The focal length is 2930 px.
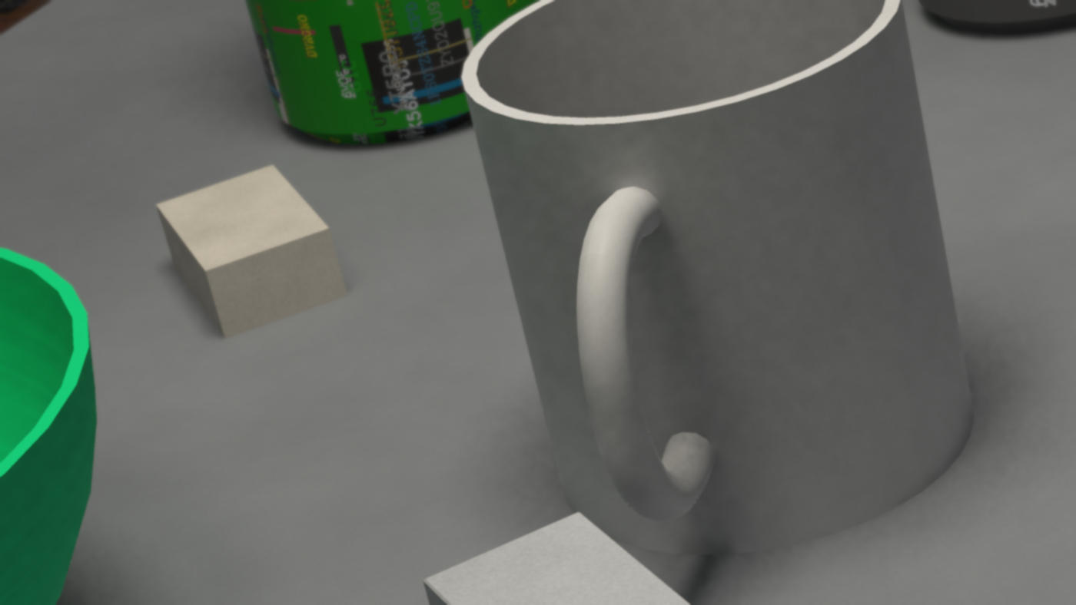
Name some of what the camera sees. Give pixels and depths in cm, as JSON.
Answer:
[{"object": "block", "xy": [251, 251], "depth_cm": 72.9}]

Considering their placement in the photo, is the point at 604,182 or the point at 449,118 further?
the point at 449,118

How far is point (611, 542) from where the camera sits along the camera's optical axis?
53.1 centimetres

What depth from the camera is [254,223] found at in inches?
29.31

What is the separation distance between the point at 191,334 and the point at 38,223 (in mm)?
110

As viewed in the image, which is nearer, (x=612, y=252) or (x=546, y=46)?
(x=612, y=252)

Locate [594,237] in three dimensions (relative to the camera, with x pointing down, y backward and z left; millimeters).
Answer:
(-12, -537, -10)

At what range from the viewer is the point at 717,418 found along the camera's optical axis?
57.3 cm

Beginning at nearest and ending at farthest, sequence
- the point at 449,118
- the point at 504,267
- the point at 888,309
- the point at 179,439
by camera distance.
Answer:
the point at 888,309 < the point at 179,439 < the point at 504,267 < the point at 449,118

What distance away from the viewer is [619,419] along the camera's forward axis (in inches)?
21.07

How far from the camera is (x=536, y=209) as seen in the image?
0.570 meters

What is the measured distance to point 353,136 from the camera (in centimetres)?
82.5

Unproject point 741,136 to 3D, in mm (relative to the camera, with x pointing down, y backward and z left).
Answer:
(-31, -547, -38)

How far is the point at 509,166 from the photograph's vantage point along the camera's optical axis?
571mm

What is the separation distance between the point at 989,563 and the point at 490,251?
217 millimetres

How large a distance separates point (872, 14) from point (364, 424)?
15.7 centimetres

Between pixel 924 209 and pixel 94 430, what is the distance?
16.9 centimetres

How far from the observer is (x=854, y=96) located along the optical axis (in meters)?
0.556
